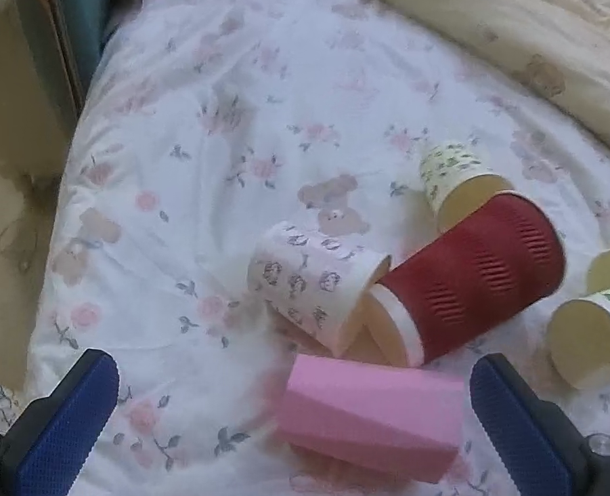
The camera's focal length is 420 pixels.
**How far away from the viewer does point <69, 79> sit?**
39.7cm

**How far away from the viewer does point <441, 218> sit?**
31.6cm

**How far away from the viewer does point <228, 424> sit?**
23.1cm

